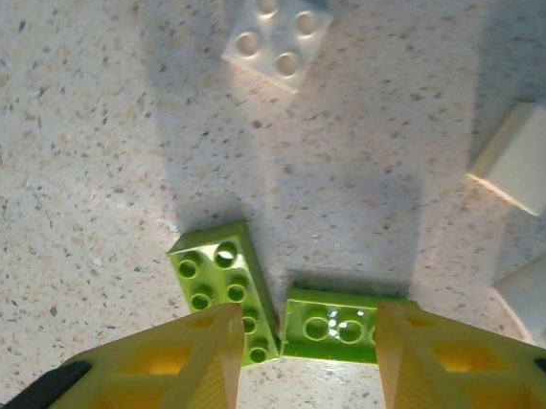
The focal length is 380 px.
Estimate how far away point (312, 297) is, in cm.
17.3
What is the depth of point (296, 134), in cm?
16.7
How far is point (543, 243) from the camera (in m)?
0.182
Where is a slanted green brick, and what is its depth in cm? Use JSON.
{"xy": [224, 285], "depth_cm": 16.1}
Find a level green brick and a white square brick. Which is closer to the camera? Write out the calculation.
Level green brick: at (331, 325), depth ≈ 17.6 cm
White square brick: at (276, 32), depth ≈ 13.8 cm
Compare the depths: 13.8 < 17.6
Answer: white square brick
